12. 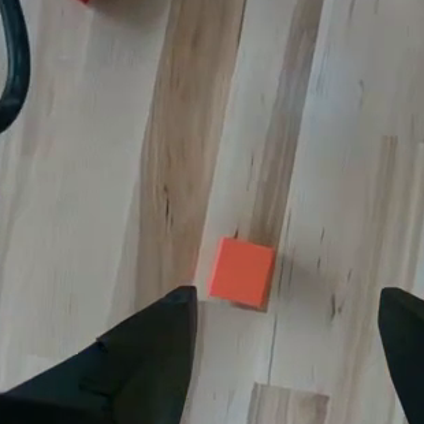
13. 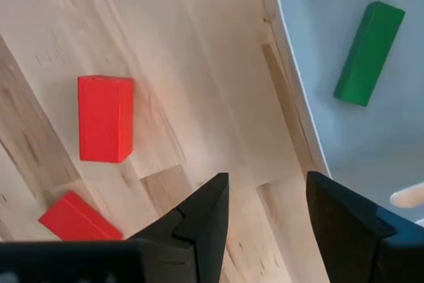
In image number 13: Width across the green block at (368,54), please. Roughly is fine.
3 centimeters

